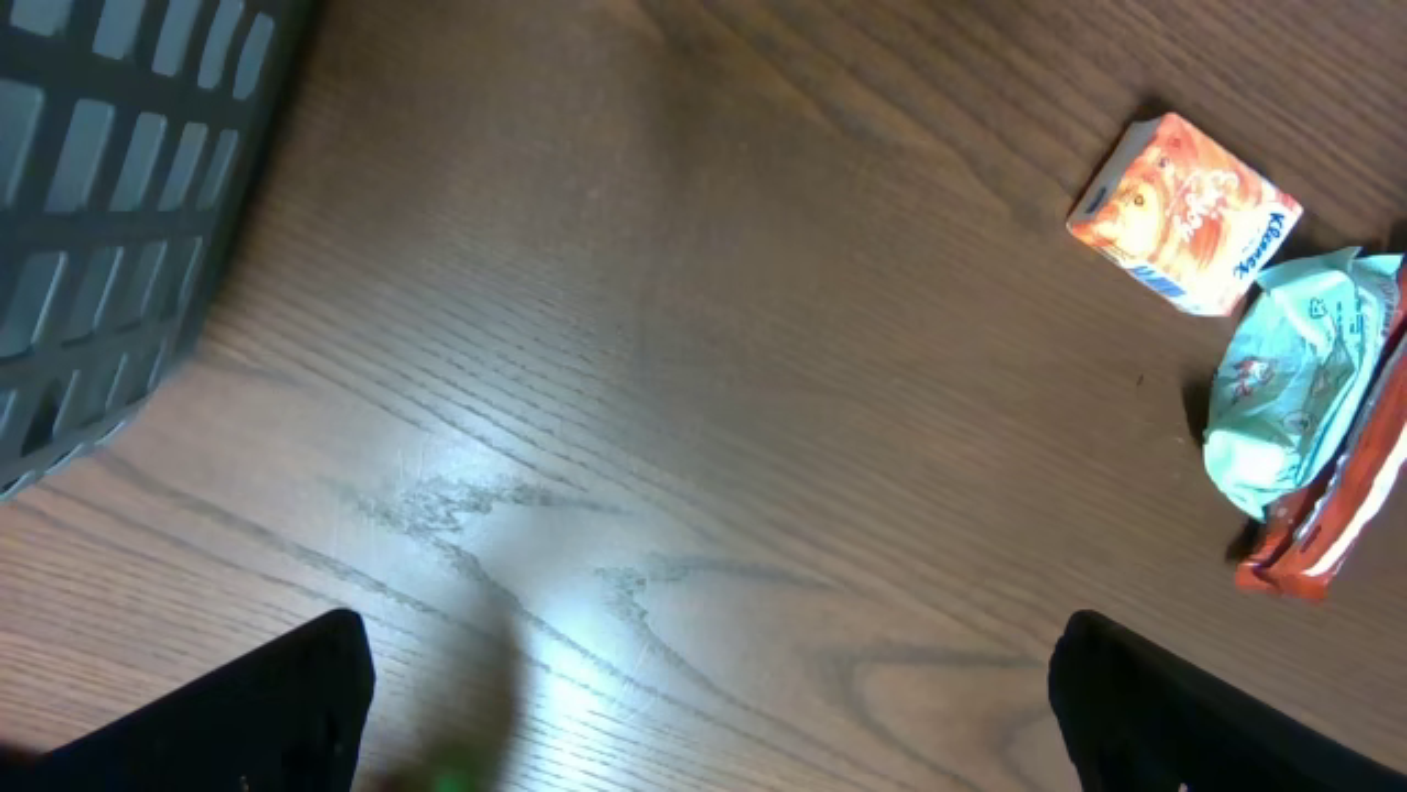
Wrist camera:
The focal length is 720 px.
Operator: Swinging the camera left or right: which one points it more at the teal packet at (1291, 381)?
Robot: right
Operator: If one sentence says the teal packet at (1291, 381) is not left of centre and another says the teal packet at (1291, 381) is not right of centre, which sentence is correct, the second or the first?
Robot: the first
